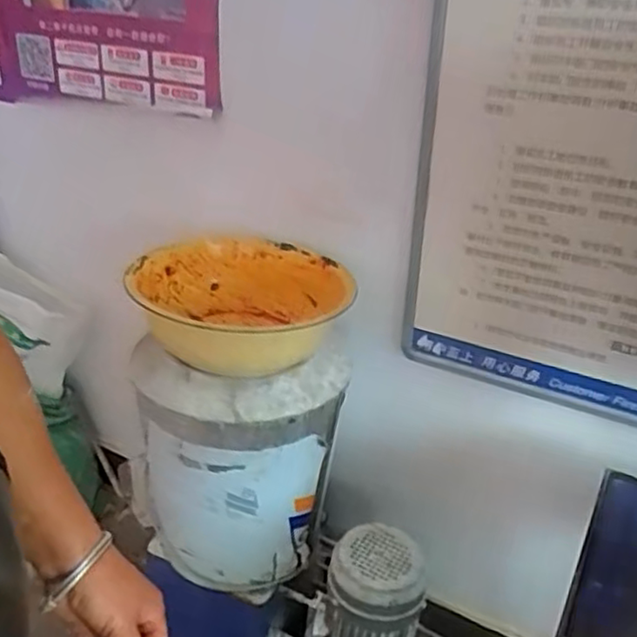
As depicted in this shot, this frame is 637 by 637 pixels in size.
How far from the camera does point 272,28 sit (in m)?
1.212

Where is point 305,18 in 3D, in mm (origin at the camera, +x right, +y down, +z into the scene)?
(-22, -518, 1153)

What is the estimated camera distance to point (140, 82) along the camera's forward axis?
1.216 metres

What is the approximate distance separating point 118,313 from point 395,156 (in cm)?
77.2

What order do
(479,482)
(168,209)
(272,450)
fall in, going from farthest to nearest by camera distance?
1. (168,209)
2. (479,482)
3. (272,450)

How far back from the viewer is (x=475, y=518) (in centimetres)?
129.2

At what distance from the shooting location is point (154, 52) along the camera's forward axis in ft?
3.893

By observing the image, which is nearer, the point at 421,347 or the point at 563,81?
the point at 563,81

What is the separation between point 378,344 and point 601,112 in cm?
53.2

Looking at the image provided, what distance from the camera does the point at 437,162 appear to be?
1.013m

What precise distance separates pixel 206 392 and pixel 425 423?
0.465 meters

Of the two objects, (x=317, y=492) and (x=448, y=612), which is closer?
(x=317, y=492)

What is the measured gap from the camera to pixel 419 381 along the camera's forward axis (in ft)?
3.870

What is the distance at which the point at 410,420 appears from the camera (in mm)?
1262

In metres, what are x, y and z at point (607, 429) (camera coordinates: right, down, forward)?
(0.448, 0.172, 1.033)

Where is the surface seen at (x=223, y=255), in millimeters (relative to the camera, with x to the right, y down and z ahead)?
(-168, -111, 1174)

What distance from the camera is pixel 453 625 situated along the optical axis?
1.340 metres

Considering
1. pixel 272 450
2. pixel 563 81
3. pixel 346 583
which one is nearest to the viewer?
pixel 563 81

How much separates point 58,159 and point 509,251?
3.268 ft

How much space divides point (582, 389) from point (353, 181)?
51.4 cm

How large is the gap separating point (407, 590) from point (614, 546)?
38.9 centimetres

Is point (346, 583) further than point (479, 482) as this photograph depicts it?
No

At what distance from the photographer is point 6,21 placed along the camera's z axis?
1.331m
